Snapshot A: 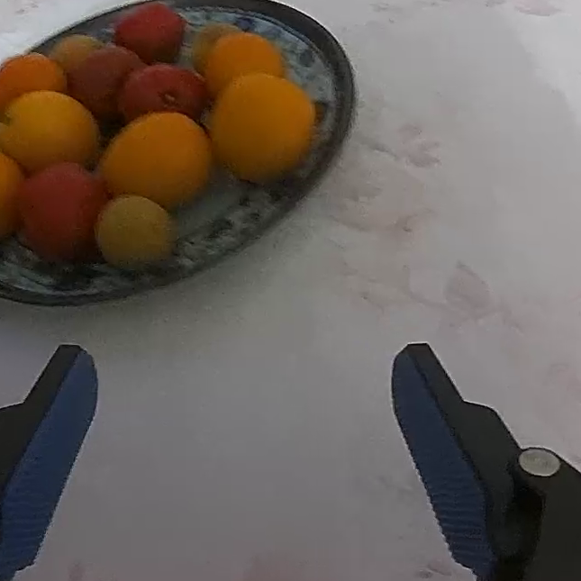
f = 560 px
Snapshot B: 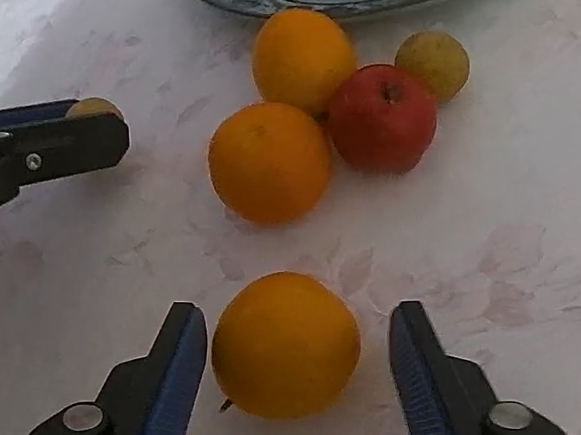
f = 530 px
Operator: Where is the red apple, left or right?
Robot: Right
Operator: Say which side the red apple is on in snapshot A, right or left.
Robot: Left
